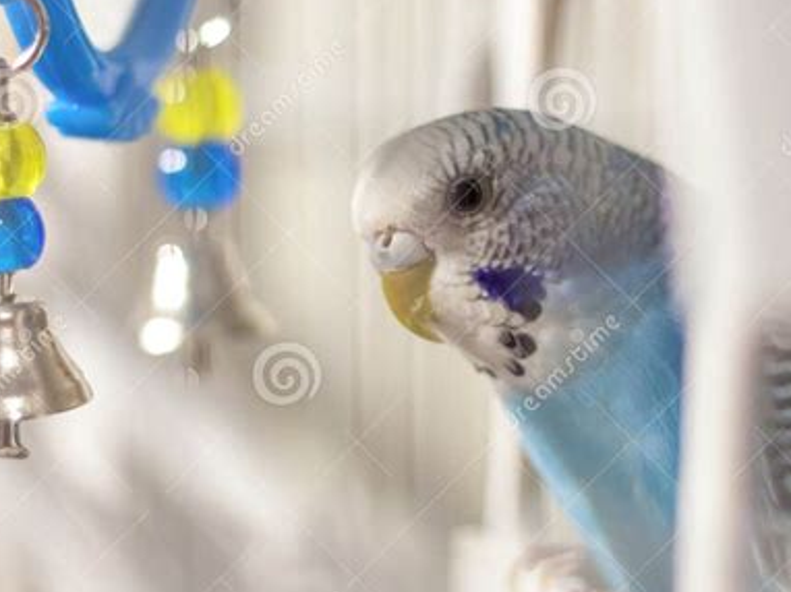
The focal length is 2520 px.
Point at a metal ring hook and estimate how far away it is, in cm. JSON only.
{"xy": [23, 54], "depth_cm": 23.2}
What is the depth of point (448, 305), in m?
0.260
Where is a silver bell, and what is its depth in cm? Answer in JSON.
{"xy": [199, 299], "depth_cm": 28.4}
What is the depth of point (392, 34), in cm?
27.8
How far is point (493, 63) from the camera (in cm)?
27.4
